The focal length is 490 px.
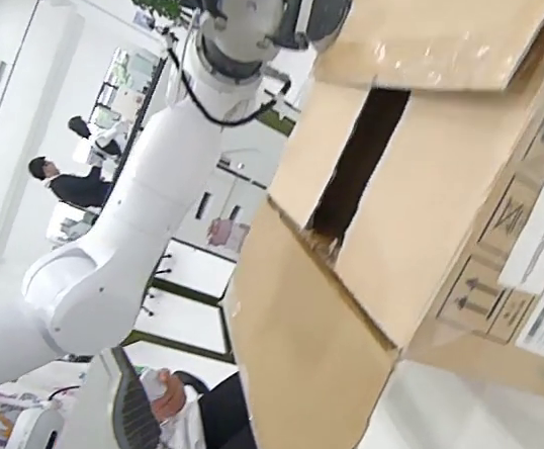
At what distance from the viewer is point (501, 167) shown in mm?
192

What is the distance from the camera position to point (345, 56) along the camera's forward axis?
40.7 centimetres

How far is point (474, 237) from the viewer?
198 millimetres

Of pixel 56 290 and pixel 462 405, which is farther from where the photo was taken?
pixel 56 290

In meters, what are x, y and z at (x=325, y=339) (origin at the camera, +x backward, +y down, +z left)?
(-0.277, 0.065, -0.027)

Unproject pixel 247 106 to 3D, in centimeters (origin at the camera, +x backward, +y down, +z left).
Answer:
(-58.2, -12.7, 2.7)

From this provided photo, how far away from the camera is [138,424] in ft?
0.337

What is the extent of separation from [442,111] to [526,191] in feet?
0.223

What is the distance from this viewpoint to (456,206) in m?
0.209

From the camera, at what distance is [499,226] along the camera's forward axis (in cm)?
20.0

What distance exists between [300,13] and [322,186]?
19.2 cm

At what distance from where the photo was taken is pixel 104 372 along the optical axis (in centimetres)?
11.1

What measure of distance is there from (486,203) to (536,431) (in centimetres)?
19.9

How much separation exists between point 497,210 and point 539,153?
3.0 cm

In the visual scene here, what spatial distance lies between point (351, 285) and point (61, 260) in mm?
452

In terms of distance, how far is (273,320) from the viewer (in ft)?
1.183

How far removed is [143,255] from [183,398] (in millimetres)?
487

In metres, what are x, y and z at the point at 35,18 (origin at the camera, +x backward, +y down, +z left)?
(-6.890, -2.396, 2.758)

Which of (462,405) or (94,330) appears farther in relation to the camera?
(94,330)

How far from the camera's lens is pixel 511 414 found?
1.031 ft
